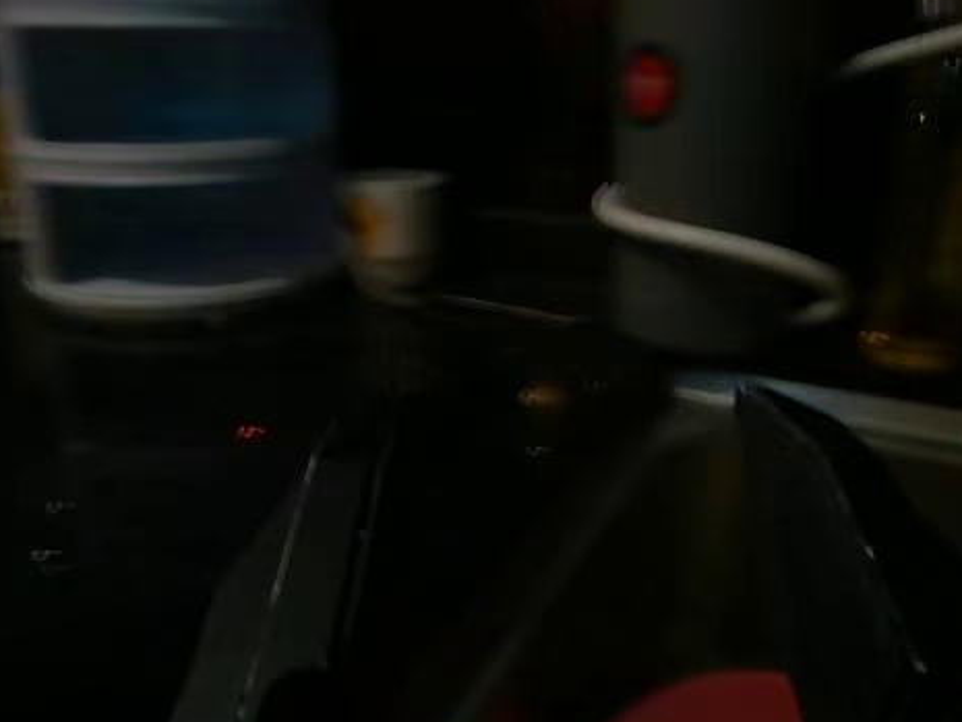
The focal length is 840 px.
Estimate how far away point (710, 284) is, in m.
0.487
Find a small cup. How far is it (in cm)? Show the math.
Location: (392, 205)
Edges: (348, 233), (439, 233)
Span in the image = 439 - 348 = 91 px
Actual span ≈ 6.9 cm
Depth = focal length × actual span / span in the image = 840 × 6.9 / 91 = 63.7 cm
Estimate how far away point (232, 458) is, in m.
0.378
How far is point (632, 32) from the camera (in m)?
0.478
